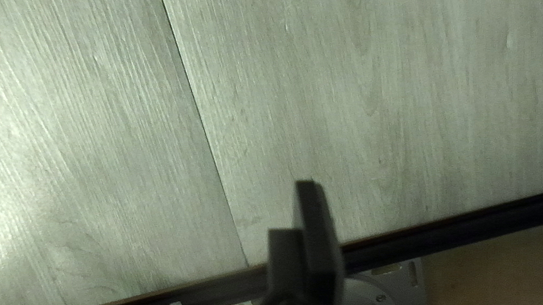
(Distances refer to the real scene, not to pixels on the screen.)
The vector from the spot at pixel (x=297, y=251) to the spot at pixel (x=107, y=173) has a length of 14.5 in.
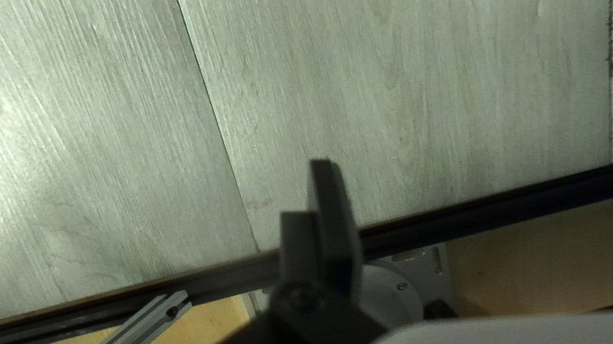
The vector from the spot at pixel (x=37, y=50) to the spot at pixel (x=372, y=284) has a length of 12.6 in.
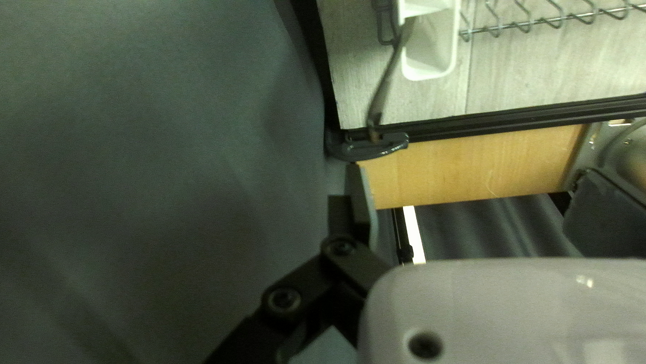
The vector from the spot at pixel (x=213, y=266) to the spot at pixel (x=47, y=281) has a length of 2.8 in.
